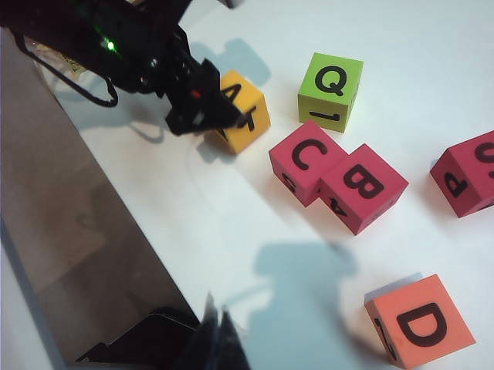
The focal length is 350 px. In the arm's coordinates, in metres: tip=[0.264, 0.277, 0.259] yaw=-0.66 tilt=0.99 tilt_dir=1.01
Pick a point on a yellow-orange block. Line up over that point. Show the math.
Yellow-orange block: at (239, 90)
Where the gripper would land: (281, 340)
Offset right in the image ≈ -0.034 m
Offset up in the image ≈ 0.224 m
Image right, in the arm's axes = (cos(yaw), sin(yaw)) = (cos(-0.66), sin(-0.66)) = (0.790, -0.613)
Image up, in the arm's axes = (-sin(yaw), cos(yaw)) = (0.613, 0.790)
Move = offset right * image right + offset up * image up = -0.034 * (0.790, -0.613) + 0.224 * (0.613, 0.790) = (0.110, 0.198) m
Goal = tip + move = (0.264, 0.277) + (0.110, 0.198) = (0.374, 0.475) m
Length of the move = sqrt(0.110^2 + 0.198^2) = 0.227 m
Already lined up (within 0.02 m)? 0.227 >= 0.02, so no
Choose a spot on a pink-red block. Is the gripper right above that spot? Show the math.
Pink-red block: at (461, 173)
Where the gripper would land: (281, 340)
Offset right in the image ≈ 0.152 m
Offset up in the image ≈ 0.127 m
Image right, in the arm's axes = (cos(yaw), sin(yaw)) = (cos(-0.66), sin(-0.66)) = (0.790, -0.613)
Image up, in the arm's axes = (-sin(yaw), cos(yaw)) = (0.613, 0.790)
Move = offset right * image right + offset up * image up = 0.152 * (0.790, -0.613) + 0.127 * (0.613, 0.790) = (0.198, 0.007) m
Goal = tip + move = (0.264, 0.277) + (0.198, 0.007) = (0.462, 0.284) m
Length of the move = sqrt(0.198^2 + 0.007^2) = 0.198 m
Lined up (within 0.02 m)? 0.198 >= 0.02, so no
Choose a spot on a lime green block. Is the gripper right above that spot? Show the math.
Lime green block: at (328, 90)
Where the gripper would land: (281, 340)
Offset right in the image ≈ 0.052 m
Offset up in the image ≈ 0.217 m
Image right, in the arm's axes = (cos(yaw), sin(yaw)) = (cos(-0.66), sin(-0.66)) = (0.790, -0.613)
Image up, in the arm's axes = (-sin(yaw), cos(yaw)) = (0.613, 0.790)
Move = offset right * image right + offset up * image up = 0.052 * (0.790, -0.613) + 0.217 * (0.613, 0.790) = (0.174, 0.140) m
Goal = tip + move = (0.264, 0.277) + (0.174, 0.140) = (0.438, 0.417) m
Length of the move = sqrt(0.174^2 + 0.140^2) = 0.223 m
Lined up (within 0.02 m)? 0.223 >= 0.02, so no
